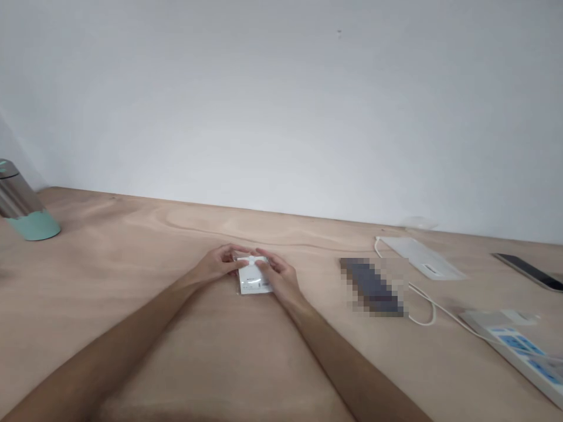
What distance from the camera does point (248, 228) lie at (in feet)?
1.83

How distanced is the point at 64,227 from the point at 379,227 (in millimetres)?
1028

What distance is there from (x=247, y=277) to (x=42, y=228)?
0.46 meters

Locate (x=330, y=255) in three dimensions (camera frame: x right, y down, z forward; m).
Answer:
(0.131, 0.166, 0.572)

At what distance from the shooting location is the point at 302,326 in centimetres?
32.5

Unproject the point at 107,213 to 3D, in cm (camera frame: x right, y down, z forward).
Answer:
(-50.0, 0.9, 43.2)

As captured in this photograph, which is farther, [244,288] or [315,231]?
[315,231]

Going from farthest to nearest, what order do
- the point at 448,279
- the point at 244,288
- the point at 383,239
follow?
the point at 383,239, the point at 448,279, the point at 244,288

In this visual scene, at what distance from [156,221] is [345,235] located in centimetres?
61.1

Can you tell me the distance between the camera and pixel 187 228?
472 millimetres

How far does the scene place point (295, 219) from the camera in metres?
0.70

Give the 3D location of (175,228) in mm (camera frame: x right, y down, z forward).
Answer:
(-291, 65, 456)

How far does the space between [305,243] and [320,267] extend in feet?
0.32

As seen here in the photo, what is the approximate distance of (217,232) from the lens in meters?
0.49

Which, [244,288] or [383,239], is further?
[383,239]

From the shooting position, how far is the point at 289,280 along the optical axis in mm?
356

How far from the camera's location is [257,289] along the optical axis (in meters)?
0.37

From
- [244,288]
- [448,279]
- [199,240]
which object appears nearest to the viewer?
[244,288]

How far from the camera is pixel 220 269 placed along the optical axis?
0.34m

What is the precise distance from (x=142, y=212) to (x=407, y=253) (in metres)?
0.85

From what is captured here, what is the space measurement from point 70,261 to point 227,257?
320 millimetres

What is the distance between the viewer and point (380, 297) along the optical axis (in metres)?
0.52
